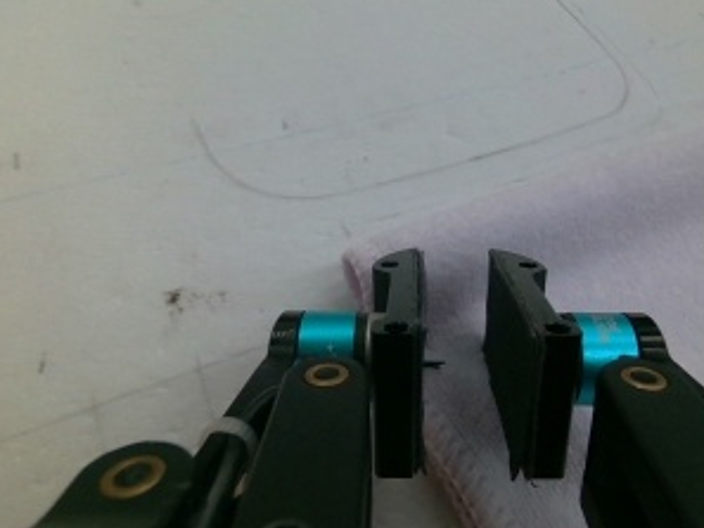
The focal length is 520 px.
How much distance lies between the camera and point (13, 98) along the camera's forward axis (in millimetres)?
147

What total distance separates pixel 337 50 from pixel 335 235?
0.240 ft

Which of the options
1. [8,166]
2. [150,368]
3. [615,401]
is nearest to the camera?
[615,401]

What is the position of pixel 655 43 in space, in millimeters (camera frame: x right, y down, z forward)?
(116, -84, 185)

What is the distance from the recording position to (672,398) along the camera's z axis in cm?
6.1

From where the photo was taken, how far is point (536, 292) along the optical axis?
0.08 m

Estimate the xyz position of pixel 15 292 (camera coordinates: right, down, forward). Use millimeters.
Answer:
(-71, 6, 116)

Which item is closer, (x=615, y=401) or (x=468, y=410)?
(x=615, y=401)

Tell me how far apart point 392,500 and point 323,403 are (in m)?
0.04

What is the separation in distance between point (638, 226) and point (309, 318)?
10.3 centimetres

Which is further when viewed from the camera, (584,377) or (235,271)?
(235,271)

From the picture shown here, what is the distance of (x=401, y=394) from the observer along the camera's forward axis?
0.241 ft

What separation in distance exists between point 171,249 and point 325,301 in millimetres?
38

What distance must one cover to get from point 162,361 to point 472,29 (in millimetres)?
150

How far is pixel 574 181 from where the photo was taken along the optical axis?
0.463 ft

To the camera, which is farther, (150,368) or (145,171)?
(145,171)

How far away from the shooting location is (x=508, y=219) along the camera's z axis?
0.12 meters

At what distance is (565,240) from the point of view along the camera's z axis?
0.12 meters

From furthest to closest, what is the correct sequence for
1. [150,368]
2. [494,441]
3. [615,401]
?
[150,368], [494,441], [615,401]

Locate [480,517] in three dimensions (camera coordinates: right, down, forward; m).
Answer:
(0.021, 0.041, 0.080)

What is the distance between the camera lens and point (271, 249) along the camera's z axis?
0.13 meters

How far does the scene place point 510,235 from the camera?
119 millimetres

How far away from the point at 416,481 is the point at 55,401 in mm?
71
